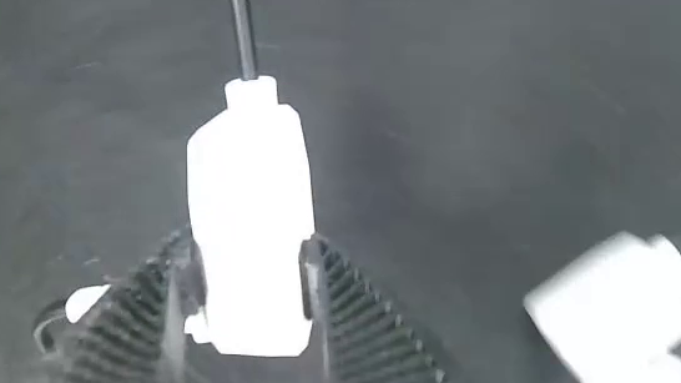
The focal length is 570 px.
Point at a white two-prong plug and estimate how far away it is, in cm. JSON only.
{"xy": [251, 211], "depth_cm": 12.9}
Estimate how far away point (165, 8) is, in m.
0.170
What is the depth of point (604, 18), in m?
0.183
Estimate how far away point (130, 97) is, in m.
0.179
